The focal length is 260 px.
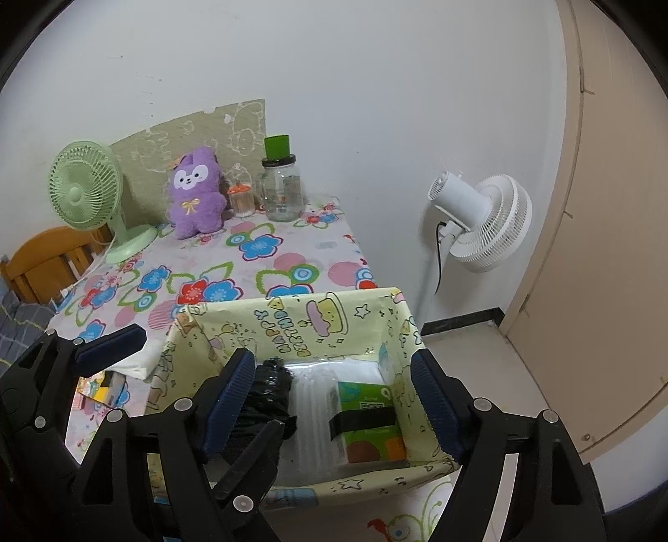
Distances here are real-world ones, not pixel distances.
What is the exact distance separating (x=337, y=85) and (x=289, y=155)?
239mm

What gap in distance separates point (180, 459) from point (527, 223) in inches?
26.34

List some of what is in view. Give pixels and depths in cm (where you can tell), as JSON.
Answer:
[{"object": "purple plush toy", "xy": [196, 195], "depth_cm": 48.8}, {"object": "green desk fan", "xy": [84, 187]}, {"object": "white floor fan", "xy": [479, 220], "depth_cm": 55.3}, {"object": "wooden chair", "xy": [45, 259]}, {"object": "small toothpick holder", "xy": [242, 200], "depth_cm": 55.7}, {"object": "green tissue pack", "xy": [368, 421], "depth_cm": 17.9}]

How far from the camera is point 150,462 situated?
0.327 ft

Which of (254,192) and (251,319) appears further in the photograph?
(254,192)

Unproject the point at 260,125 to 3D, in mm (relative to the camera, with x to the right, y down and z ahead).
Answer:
(-173, -391, 522)

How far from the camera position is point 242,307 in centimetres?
20.5

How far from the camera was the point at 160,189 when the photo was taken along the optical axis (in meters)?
0.560

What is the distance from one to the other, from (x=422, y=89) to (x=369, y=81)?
147mm

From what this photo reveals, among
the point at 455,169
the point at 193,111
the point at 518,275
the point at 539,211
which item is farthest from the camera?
the point at 518,275

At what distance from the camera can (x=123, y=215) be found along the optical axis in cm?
48.8

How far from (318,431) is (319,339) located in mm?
84

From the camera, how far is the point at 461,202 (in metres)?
0.543

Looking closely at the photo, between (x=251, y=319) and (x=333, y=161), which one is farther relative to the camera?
(x=333, y=161)

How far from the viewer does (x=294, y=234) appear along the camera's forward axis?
1.628 feet

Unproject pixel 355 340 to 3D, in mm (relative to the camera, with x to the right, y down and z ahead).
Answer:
(22, 51, 237)

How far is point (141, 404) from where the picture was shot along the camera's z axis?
8.51 inches

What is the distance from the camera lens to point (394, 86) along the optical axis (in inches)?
19.45
